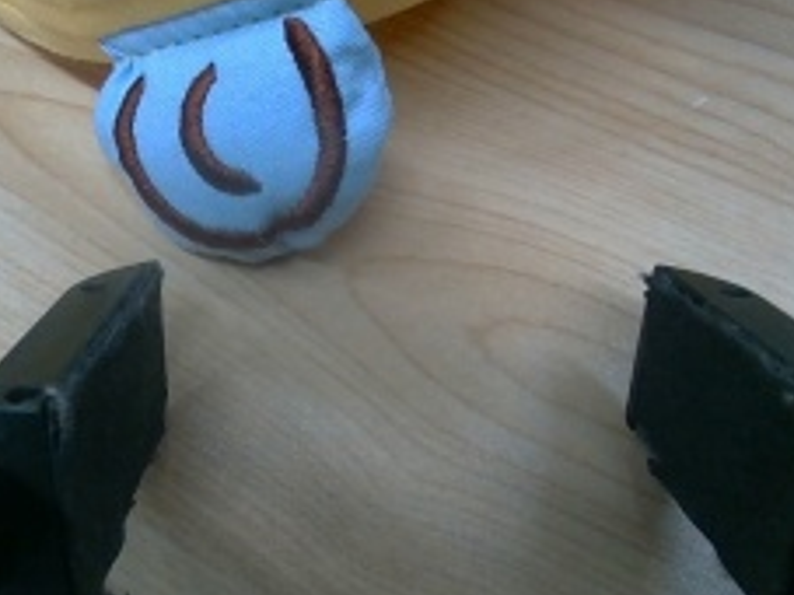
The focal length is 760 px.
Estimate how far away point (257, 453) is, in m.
0.10
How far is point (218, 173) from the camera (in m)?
0.10
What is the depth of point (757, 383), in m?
0.07
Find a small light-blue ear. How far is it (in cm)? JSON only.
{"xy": [253, 131], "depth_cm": 9.9}
